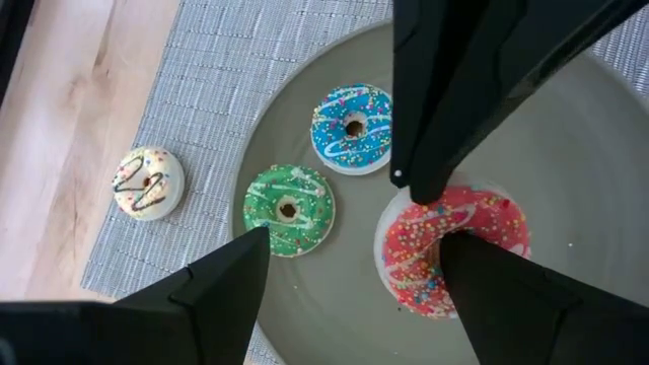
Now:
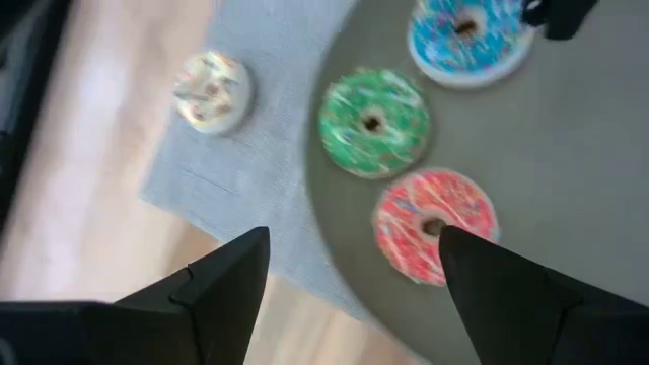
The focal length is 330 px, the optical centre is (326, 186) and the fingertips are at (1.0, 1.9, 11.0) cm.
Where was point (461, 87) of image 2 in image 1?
[355, 175]
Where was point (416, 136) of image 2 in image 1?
[322, 220]
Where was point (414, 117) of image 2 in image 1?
[319, 204]
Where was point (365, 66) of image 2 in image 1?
[279, 160]
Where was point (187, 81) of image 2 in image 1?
[123, 175]
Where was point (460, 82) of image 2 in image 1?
[352, 173]
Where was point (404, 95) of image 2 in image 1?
[309, 187]
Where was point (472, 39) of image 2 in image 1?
[357, 138]
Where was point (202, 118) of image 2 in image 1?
[137, 207]
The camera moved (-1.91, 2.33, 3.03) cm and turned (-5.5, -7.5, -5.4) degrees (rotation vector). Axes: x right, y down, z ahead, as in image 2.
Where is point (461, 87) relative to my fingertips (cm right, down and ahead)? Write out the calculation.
Match in image 1: (355, 175)
Lens distortion: small
Corrected for the turn = (355, 175) rotated by (5.5, 7.5, 5.4) degrees = (402, 147)
Parallax in y = 147 - 87 = 60 px
Pixels from centre = 147 - 186 = -39 px
Depth = (focal length * move down - pixels from centre * move ahead) / parallax = (330 * 2.33 - (-39) * 3.03) / 60 = (768.9 - (-118.17)) / 60 = 887.07 / 60 = 14.8 cm
Right of the camera = (x - centre x) * depth / focal length = (461 - 326) * 14.8 / 330 = 6.1 cm
Down from the camera = (y - centre y) * depth / focal length = (87 - 186) * 14.8 / 330 = -4.4 cm
Offset = (right, down, depth) - fingertips = (6.1, -4.4, 14.8) - (1.0, 1.9, 11.0) = (5.1, -6.3, 3.8) cm
Between the fingers? no
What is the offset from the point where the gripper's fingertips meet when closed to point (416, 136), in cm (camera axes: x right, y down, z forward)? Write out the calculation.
Match in image 1: (322, 220)
Lens distortion: small
Corrected for the turn = (322, 220) rotated by (5.5, 7.5, 5.4) degrees = (364, 190)
Parallax in y = 190 - 136 = 54 px
Pixels from centre = 190 - 186 = 4 px
Depth = (focal length * move down - pixels from centre * move ahead) / parallax = (330 * 2.33 - 4 * 3.03) / 54 = (768.9 - 12.12) / 54 = 756.78 / 54 = 14.0 cm
Right of the camera = (x - centre x) * depth / focal length = (416 - 326) * 14.0 / 330 = 3.8 cm
Down from the camera = (y - centre y) * depth / focal length = (136 - 186) * 14.0 / 330 = -2.1 cm
Offset = (right, down, depth) - fingertips = (3.8, -2.1, 14.0) - (1.0, 1.9, 11.0) = (2.8, -4.0, 3.0) cm
Between the fingers? no
